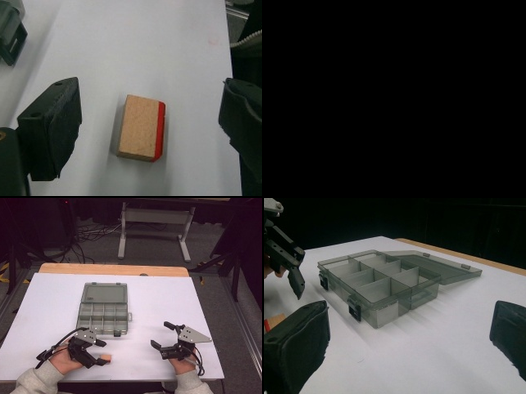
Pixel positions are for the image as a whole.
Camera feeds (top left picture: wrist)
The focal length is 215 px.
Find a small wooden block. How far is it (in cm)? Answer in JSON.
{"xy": [139, 127], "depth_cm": 12.4}
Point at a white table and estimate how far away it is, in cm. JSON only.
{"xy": [134, 30], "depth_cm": 17.7}
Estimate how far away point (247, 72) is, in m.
0.25
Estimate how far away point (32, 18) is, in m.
0.16
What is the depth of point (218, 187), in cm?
13.4
